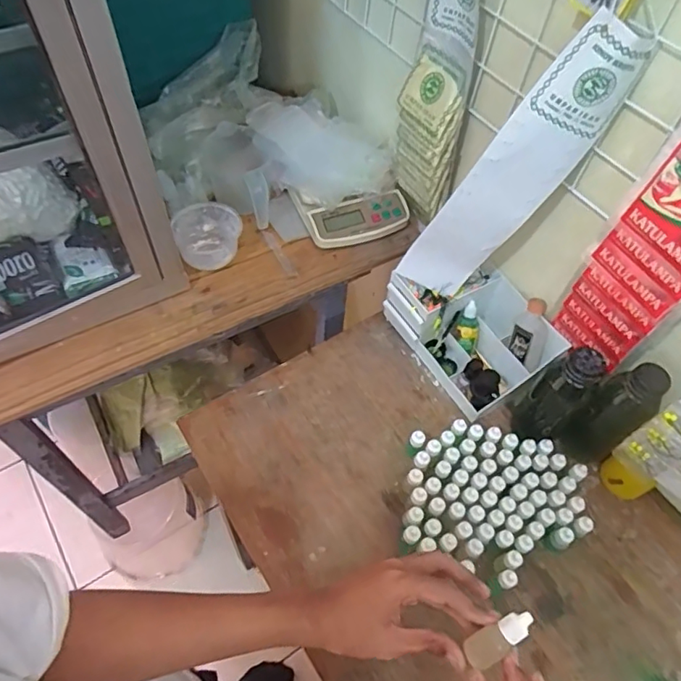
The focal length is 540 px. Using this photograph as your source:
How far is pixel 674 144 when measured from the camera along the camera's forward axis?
488 millimetres

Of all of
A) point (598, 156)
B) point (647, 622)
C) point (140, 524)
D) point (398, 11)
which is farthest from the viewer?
point (140, 524)

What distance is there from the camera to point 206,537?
1355mm

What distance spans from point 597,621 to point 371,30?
0.822m

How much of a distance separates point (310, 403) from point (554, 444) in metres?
0.333

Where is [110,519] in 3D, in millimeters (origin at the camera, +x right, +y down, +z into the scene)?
(-444, 346, 1046)

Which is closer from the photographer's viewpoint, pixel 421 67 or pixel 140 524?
pixel 421 67

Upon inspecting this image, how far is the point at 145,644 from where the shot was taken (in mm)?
405

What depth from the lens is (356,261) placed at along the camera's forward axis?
0.815 metres

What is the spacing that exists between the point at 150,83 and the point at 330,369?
57.2 centimetres

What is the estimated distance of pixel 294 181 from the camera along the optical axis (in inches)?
31.87

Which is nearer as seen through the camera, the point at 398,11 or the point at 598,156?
the point at 598,156

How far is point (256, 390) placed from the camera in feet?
2.540

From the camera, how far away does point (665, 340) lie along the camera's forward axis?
2.027 feet

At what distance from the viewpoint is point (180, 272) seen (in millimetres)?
730

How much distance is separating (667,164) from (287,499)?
1.829 ft

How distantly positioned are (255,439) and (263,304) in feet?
0.608

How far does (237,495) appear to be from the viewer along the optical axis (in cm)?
69.1

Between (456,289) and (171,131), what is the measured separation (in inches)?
18.69

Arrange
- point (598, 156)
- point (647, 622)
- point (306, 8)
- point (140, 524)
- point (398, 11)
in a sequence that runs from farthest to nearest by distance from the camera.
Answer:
point (140, 524) > point (306, 8) > point (398, 11) > point (647, 622) > point (598, 156)

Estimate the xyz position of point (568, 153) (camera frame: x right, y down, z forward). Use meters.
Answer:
(0.233, -0.191, 0.554)

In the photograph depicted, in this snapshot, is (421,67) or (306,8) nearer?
(421,67)

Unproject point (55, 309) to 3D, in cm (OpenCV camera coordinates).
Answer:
(-34.2, -3.7, 65.0)
